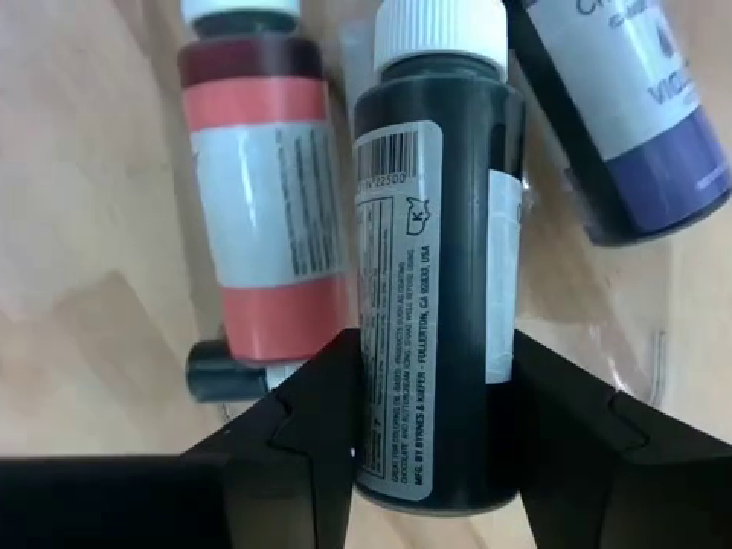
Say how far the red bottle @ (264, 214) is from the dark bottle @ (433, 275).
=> 5.5 centimetres
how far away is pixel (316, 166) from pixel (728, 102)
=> 12.0 centimetres
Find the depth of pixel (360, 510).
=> 18.2 centimetres
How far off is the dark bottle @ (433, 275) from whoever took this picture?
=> 8.6 centimetres
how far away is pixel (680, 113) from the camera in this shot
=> 10.8 centimetres
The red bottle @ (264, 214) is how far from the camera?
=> 12.4 centimetres
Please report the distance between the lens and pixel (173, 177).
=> 16.2 centimetres
